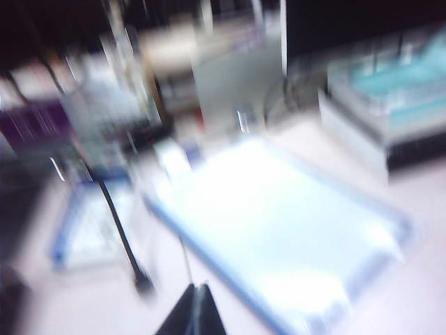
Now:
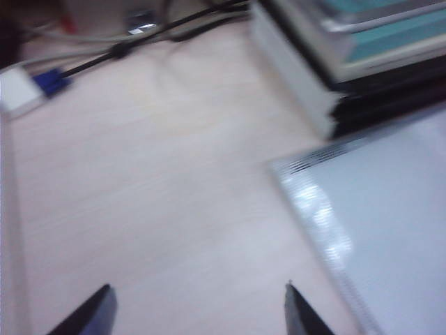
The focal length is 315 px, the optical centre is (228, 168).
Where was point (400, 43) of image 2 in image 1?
[430, 119]
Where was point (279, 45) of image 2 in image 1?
[342, 127]
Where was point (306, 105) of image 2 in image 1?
[366, 164]
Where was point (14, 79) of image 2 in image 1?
[172, 155]
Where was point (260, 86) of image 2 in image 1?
[330, 155]
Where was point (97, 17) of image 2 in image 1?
[219, 119]
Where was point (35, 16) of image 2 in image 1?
[181, 120]
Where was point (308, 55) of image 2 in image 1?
[363, 131]
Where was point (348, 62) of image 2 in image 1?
[392, 132]
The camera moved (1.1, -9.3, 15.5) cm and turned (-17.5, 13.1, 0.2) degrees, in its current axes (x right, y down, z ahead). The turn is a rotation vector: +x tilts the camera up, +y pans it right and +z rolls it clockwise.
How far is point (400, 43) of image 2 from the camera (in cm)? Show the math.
Same point in image 1: (430, 119)
Lens distortion: small
With the camera's turn undone = (430, 119) rotated by (17.5, -13.1, -0.2) degrees = (353, 23)
Disparity in x = 353 − 400 = -47 px
Pixels from centre = 353 − 228 = 125 px
Depth = (focal length × move right − pixels from centre × move ahead) / disparity = (315 × 1.1 − 125 × 15.5) / (-47) = (346.5 − 1937.5) / (-47) = -1591 / (-47) = 33.9 cm
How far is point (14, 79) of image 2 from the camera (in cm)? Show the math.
Same point in image 1: (172, 155)
Lens distortion: small
With the camera's turn undone = (172, 155) rotated by (17.5, -13.1, -0.2) degrees = (86, 49)
Disparity in x = 86 − 14 = 72 px
Pixels from centre = 86 − 228 = -142 px
Depth = (focal length × move right − pixels from centre × move ahead) / disparity = (315 × 1.1 − (-142) × 15.5) / 72 = (346.5 − (-2201)) / 72 = 2547.5 / 72 = 35.4 cm
